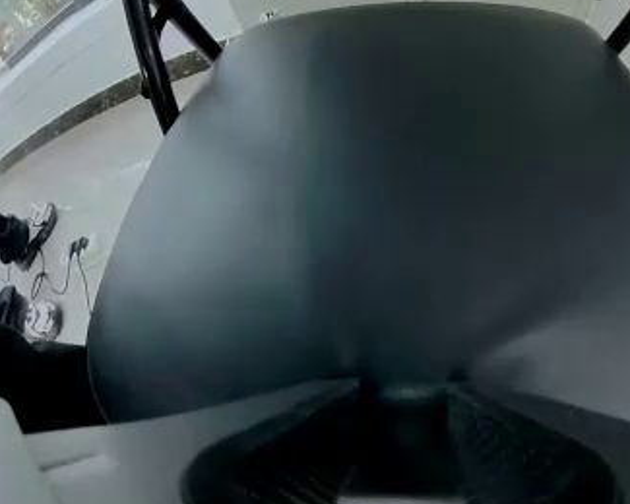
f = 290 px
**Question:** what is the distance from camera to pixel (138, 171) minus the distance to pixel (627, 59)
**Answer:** around 55.3cm

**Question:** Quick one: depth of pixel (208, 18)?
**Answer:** around 77.8cm

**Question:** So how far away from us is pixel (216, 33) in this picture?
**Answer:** around 82.2cm

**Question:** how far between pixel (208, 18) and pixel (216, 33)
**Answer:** around 5.5cm

